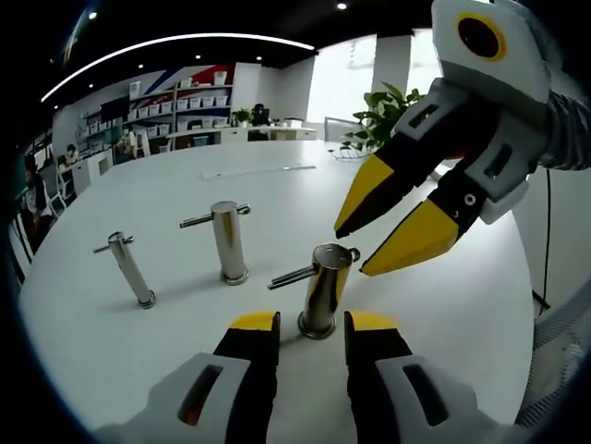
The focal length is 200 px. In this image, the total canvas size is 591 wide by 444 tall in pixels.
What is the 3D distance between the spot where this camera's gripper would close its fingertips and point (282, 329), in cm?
2.4

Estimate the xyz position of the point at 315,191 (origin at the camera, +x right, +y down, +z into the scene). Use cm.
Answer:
(1.4, -6.2, 34.9)

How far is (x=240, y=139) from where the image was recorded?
2.477m

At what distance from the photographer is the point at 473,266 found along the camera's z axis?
19.3cm

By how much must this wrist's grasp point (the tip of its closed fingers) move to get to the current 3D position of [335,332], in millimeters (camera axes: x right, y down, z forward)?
(16, 15, 5)

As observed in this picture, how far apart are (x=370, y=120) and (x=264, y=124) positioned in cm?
313.5

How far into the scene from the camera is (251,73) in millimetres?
3991

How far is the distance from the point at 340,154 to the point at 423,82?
7.607 ft

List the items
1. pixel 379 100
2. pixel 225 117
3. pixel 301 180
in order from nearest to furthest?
pixel 301 180 → pixel 379 100 → pixel 225 117

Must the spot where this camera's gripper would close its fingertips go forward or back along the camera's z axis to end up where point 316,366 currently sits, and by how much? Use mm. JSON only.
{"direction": "back", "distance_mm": 18}

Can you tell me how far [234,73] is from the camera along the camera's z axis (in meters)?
3.740

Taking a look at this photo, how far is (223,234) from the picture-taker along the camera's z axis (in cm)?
12.5

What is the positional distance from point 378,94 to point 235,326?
85.4 centimetres

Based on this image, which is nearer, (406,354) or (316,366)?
(406,354)

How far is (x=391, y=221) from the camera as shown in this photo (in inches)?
11.05

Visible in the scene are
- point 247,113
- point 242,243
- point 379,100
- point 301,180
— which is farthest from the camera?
point 247,113

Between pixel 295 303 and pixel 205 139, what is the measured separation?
4.837 m

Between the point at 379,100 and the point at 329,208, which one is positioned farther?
the point at 379,100

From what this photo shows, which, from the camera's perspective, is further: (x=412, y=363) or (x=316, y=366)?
(x=316, y=366)

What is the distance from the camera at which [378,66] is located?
208.7 cm

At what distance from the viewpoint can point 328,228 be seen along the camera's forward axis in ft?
0.794

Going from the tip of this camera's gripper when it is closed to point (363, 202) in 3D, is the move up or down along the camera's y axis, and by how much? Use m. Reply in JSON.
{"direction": "up", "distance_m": 0.071}

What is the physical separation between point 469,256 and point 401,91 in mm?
2796

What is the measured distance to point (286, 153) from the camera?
0.682 meters

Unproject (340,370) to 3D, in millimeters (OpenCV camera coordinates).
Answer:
(20, 88, 95)

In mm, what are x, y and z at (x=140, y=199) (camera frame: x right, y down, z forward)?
(-314, -51, 266)

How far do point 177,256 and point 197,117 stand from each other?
515.1 cm
